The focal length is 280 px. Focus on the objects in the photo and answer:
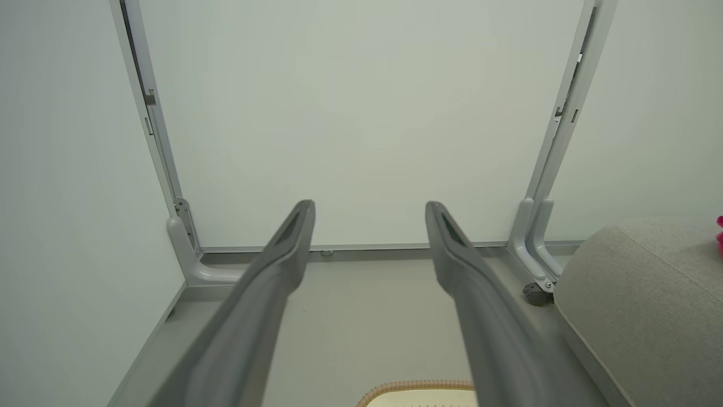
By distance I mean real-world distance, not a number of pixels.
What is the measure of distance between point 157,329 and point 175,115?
0.455 metres

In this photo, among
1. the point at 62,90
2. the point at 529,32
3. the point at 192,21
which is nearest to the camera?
the point at 62,90

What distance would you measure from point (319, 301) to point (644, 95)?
1011 mm

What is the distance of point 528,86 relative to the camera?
26.11 inches

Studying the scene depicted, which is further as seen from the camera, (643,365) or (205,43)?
(205,43)

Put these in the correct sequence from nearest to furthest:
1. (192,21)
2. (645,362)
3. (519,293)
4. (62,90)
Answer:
(62,90) < (645,362) < (192,21) < (519,293)

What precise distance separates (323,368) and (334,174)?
1.436 ft

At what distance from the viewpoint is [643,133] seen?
742mm

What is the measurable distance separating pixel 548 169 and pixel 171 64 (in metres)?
0.965

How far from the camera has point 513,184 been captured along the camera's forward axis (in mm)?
781

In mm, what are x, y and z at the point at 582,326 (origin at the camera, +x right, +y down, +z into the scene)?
(433, 256, 528)

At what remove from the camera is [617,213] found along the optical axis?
85.9cm

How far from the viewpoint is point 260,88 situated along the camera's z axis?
0.603m

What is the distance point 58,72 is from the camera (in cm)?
33.0

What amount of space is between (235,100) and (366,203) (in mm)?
403

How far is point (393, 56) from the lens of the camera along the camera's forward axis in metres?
0.603

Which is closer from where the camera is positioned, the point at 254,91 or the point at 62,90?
the point at 62,90

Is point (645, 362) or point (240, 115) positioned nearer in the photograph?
point (645, 362)

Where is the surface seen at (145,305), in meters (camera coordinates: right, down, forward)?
(-0.410, 0.207, 0.511)

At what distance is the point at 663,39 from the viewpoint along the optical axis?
0.631 metres

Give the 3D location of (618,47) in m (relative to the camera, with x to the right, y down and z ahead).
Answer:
(0.621, -0.361, 0.635)

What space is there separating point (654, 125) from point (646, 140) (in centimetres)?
4.5

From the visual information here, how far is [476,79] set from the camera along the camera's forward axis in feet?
2.113
